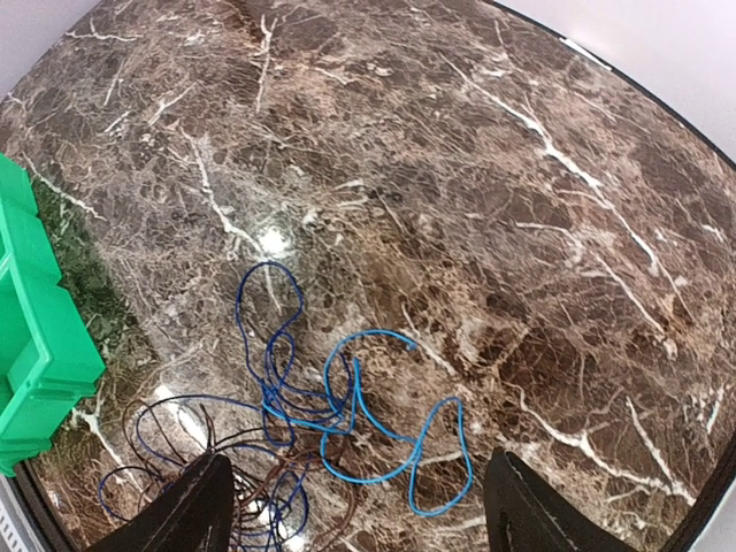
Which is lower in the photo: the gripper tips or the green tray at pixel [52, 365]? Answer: In the photo, the gripper tips appear lower than the green tray at pixel [52, 365].
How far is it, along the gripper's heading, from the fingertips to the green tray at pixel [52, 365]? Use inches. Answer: 4.3 inches more.
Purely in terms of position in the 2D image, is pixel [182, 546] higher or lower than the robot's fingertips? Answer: In the 2D image, pixel [182, 546] appears lower than the robot's fingertips.
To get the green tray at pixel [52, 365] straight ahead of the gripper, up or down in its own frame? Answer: Go down.
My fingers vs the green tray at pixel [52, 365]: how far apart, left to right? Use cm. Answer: 22.2 centimeters left, approximately.
